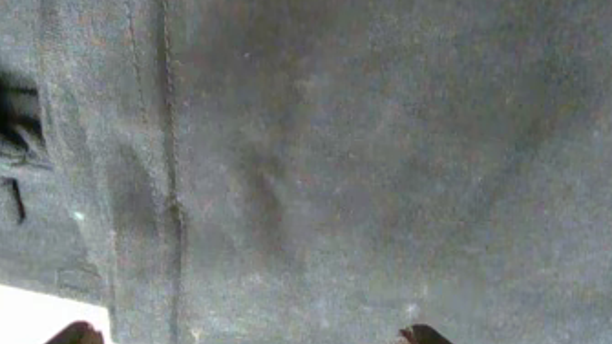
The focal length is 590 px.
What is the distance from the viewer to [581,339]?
186 millimetres

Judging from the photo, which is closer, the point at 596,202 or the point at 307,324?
the point at 596,202

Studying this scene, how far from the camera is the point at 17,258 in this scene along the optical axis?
19.8 cm

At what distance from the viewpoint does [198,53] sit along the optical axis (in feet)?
0.452

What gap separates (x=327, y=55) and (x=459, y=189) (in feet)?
0.164

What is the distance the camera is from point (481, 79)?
14.0cm

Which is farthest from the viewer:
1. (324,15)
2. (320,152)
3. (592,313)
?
(592,313)

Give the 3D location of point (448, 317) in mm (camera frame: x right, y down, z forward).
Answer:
(42, 43, 185)

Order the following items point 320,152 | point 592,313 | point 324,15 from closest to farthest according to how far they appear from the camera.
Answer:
point 324,15 < point 320,152 < point 592,313

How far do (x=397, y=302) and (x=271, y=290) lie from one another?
0.038 meters

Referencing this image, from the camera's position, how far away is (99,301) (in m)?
0.207

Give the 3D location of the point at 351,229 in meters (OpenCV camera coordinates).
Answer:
(0.012, 0.016, 0.167)

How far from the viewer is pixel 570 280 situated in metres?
0.173

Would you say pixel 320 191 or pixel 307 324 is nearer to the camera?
pixel 320 191

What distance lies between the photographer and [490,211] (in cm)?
16.1

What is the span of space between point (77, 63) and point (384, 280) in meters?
0.105

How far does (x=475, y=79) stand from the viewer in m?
0.140

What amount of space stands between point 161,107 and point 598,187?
4.34 inches

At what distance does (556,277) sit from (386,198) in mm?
54

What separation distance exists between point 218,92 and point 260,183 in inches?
1.15

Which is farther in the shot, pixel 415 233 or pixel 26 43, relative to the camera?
pixel 415 233

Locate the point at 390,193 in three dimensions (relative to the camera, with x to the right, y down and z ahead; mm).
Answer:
(22, 5, 160)

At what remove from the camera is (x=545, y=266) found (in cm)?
17.1
